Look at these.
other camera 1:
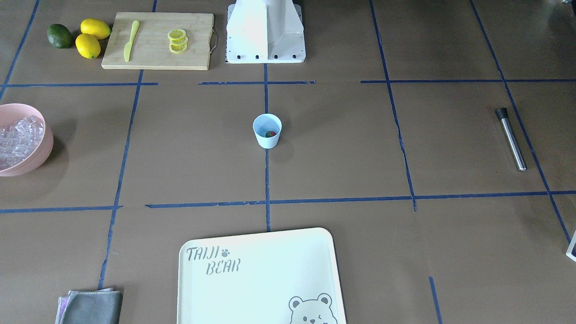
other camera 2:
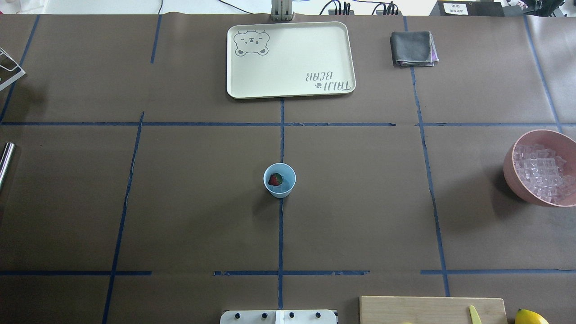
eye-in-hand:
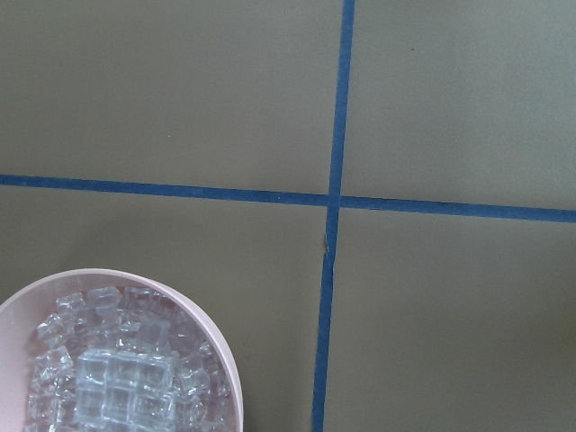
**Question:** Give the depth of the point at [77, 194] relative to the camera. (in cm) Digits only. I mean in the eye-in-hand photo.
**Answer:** 38.6

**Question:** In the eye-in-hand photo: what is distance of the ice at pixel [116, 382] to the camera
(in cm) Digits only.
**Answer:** 30.8

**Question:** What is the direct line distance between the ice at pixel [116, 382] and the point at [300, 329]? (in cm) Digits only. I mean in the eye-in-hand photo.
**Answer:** 14.8

